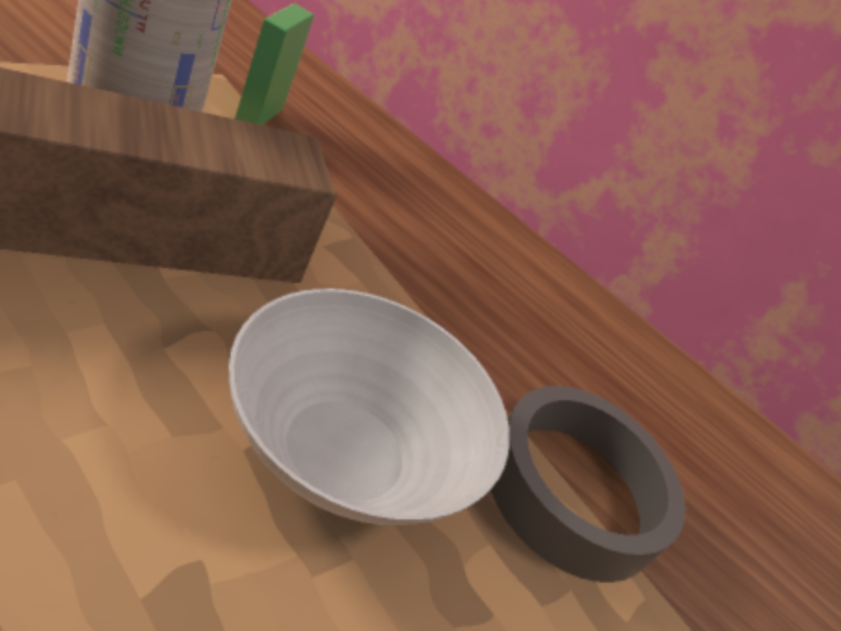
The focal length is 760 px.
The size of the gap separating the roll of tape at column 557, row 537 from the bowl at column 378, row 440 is 17 mm.
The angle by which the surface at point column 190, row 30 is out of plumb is 0°.
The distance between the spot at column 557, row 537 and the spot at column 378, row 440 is 87 mm.
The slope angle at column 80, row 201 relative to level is 90°.
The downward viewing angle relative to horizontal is 37°.
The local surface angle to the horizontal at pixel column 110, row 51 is 90°.
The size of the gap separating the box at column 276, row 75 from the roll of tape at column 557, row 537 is 247 mm.
